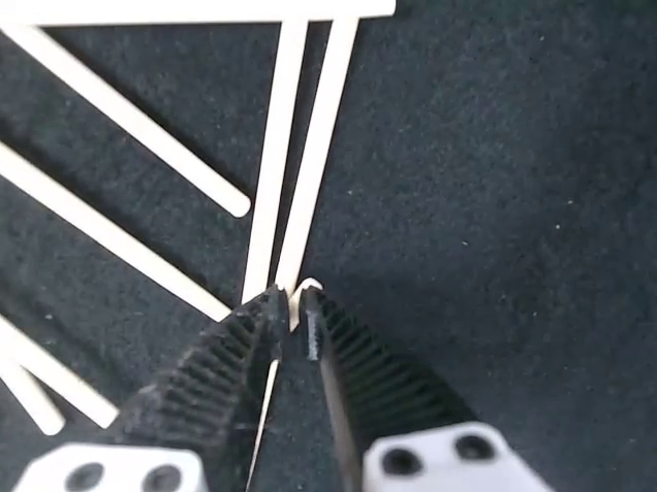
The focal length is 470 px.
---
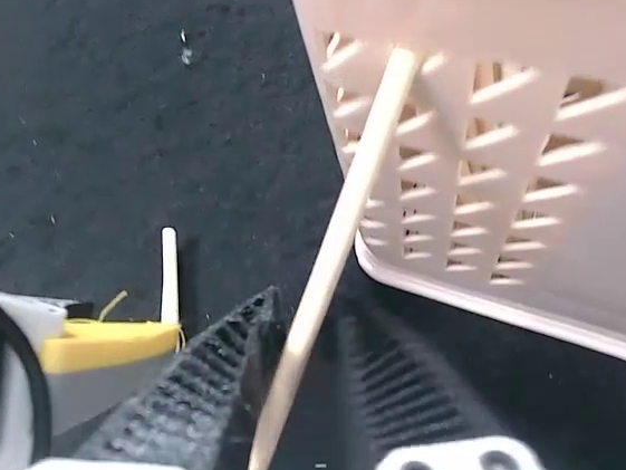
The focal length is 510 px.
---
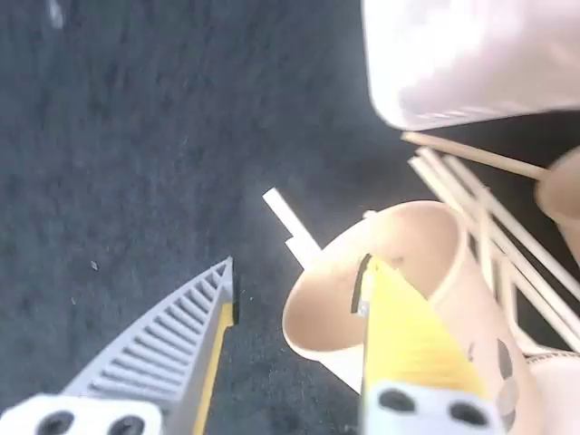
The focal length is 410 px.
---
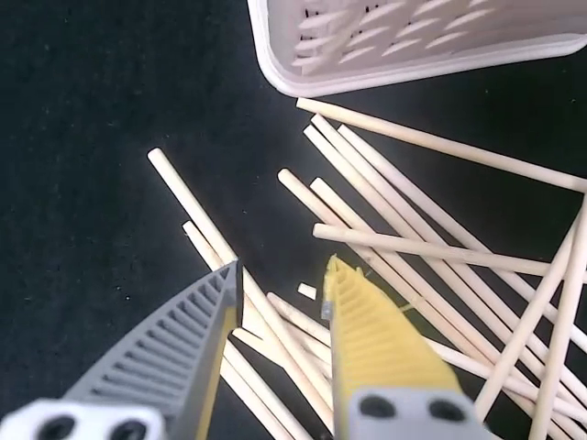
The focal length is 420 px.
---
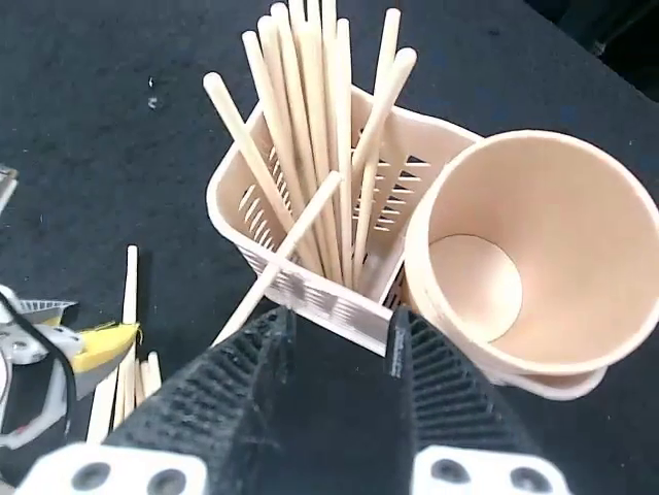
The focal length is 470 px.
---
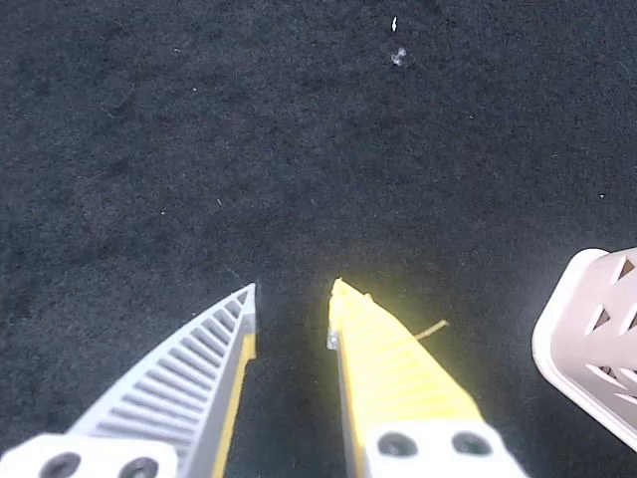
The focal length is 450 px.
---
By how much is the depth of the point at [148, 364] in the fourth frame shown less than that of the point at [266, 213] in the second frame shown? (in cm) 15.2
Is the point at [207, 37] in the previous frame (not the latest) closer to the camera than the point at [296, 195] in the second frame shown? No
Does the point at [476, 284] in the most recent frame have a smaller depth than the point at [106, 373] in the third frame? No
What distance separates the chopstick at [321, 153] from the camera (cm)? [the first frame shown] 11.6
